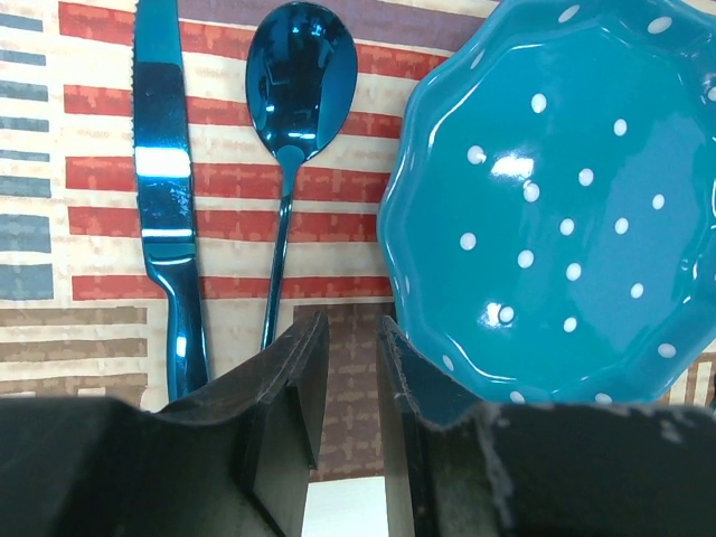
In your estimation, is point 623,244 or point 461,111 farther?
point 623,244

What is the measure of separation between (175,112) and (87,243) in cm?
5.9

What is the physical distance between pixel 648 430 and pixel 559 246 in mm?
190

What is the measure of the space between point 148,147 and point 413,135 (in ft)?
0.324

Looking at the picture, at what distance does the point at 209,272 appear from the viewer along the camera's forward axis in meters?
0.175

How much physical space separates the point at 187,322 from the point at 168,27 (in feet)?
0.357

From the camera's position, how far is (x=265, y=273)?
180 millimetres

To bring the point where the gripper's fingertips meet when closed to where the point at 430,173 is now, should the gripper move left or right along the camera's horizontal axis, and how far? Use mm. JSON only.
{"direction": "right", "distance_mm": 33}

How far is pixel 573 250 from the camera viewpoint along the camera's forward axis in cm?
20.9

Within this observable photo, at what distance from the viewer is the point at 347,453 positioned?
206 millimetres

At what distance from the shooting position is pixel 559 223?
0.204 meters

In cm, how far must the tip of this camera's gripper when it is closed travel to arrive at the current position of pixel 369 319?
4.7

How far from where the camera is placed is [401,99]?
180 mm

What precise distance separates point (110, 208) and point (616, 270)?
0.229 metres

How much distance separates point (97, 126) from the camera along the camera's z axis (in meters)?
0.155

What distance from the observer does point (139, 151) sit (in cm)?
15.9

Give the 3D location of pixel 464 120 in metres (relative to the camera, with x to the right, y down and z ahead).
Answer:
(0.043, -0.064, 0.182)

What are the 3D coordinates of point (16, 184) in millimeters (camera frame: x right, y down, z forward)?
(-122, -31, 152)

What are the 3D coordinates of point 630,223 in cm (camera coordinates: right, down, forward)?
(13.2, -2.4, 21.4)

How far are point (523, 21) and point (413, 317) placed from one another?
0.417 ft

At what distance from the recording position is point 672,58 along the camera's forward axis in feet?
0.646

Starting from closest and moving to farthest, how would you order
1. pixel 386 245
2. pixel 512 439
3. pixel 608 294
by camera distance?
1. pixel 512 439
2. pixel 386 245
3. pixel 608 294

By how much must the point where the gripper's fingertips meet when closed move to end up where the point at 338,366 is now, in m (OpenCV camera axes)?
(-0.006, 0.026, 0.047)

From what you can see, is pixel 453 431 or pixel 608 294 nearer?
pixel 453 431

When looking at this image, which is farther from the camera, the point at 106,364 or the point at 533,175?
the point at 533,175

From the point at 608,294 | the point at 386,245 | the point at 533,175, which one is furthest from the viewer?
the point at 608,294

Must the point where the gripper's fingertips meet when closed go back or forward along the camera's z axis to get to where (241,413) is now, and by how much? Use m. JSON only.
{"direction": "back", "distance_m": 0.084}
